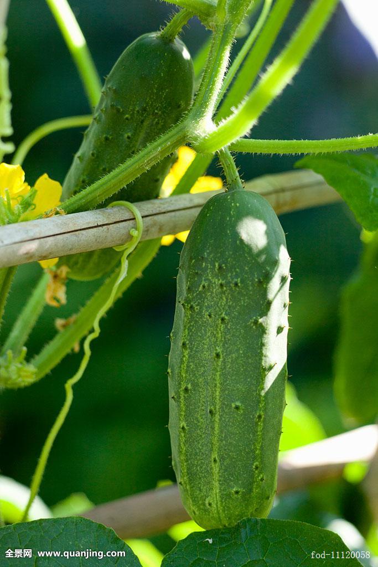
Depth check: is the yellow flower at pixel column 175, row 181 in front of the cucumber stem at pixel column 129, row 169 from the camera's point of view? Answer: no
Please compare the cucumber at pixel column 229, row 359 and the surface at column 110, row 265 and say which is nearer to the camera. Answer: the cucumber at pixel column 229, row 359
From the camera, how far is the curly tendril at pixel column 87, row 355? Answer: about 38.0 cm
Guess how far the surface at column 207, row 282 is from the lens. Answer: about 34.8 cm
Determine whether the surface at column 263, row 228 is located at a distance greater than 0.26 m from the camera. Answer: yes
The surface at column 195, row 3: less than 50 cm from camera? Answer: yes
